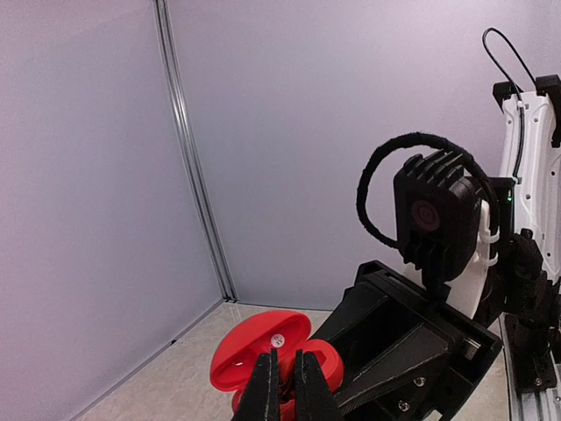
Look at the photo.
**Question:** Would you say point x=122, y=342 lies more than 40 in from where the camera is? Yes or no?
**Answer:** No.

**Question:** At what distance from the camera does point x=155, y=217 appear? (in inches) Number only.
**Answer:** 28.9

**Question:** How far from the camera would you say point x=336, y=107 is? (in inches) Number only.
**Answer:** 25.2

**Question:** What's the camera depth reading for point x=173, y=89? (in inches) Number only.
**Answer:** 31.4

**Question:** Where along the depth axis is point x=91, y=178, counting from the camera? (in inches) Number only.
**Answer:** 23.0

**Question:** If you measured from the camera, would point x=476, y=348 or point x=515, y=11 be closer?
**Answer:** point x=476, y=348

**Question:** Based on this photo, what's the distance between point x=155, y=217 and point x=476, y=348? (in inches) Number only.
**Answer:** 29.1

